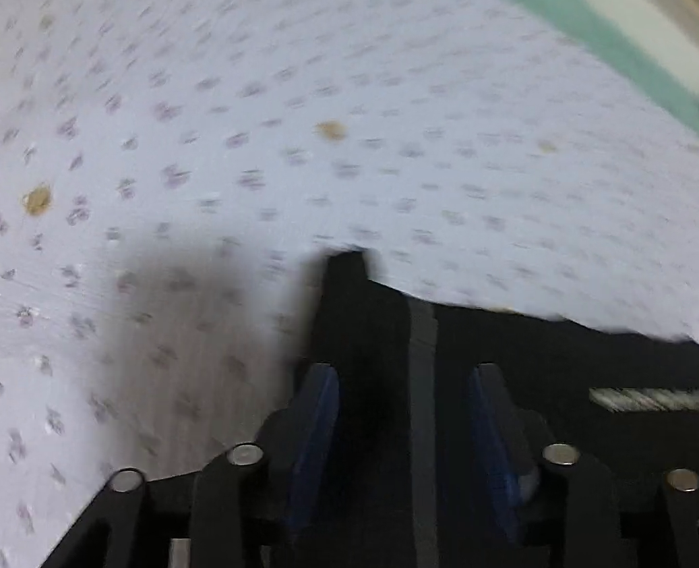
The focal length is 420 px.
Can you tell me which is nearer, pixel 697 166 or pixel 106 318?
pixel 106 318

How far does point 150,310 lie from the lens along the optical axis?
24.8cm

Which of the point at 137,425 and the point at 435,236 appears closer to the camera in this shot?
the point at 137,425

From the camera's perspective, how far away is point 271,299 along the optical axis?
0.278m

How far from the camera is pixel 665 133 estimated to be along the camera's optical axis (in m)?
0.515

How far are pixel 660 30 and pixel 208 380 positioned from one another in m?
0.863

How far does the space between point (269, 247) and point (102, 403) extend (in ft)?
0.513

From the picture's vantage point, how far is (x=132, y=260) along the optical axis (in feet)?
0.833

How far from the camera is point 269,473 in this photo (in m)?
0.074

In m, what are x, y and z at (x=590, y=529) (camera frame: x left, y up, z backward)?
(-0.036, -0.040, -0.050)

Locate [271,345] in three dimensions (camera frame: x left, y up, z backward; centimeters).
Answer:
(5.2, -4.0, -26.8)

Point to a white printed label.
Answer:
(653, 400)

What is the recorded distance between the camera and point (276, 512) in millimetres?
66

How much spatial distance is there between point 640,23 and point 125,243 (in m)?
0.832

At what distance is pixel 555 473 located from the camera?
6.5 centimetres

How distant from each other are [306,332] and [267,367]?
0.117 feet

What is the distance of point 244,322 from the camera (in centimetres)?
26.8

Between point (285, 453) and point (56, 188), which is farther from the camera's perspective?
point (56, 188)
